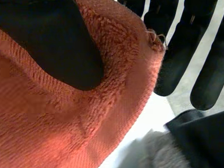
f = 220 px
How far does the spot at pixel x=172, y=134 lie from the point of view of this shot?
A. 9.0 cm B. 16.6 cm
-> B
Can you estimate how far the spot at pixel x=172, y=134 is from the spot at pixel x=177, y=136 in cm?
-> 0.6 cm.
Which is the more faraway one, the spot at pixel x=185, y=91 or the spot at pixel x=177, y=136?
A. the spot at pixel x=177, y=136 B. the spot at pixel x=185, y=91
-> B
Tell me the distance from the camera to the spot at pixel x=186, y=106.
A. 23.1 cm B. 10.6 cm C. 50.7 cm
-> C
